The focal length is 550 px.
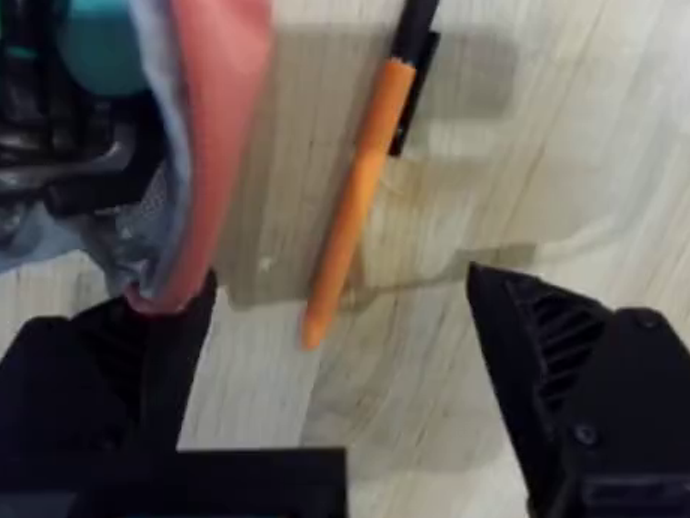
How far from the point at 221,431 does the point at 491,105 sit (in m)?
0.17

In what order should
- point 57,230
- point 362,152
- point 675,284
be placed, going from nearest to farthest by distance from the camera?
point 57,230, point 362,152, point 675,284

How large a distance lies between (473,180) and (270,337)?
0.10 metres

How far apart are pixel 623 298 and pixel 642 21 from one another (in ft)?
0.38

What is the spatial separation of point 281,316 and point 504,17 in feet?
0.45

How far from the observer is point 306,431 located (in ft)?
0.80

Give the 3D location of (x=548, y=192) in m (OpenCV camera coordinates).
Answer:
(0.081, -0.026, 0.219)

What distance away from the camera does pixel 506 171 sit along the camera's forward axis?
0.694ft

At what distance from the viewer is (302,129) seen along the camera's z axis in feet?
0.62

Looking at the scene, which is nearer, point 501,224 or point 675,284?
point 501,224

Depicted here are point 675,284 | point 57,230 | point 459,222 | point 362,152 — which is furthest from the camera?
point 675,284

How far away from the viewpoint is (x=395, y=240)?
0.703 ft

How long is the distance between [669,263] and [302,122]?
0.17m

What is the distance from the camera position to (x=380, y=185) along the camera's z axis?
204 millimetres

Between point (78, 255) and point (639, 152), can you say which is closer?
point (78, 255)

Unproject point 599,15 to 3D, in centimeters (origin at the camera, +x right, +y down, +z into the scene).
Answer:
(9.0, -8.7, 19.4)

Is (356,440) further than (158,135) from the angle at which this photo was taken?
Yes

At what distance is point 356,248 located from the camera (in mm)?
212

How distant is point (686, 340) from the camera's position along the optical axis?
0.27m

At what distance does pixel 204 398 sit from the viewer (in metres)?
0.23

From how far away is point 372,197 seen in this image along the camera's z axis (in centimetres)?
20.0

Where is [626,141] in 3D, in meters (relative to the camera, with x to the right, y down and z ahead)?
(0.111, -0.046, 0.216)

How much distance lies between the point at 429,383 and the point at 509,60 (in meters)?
0.14
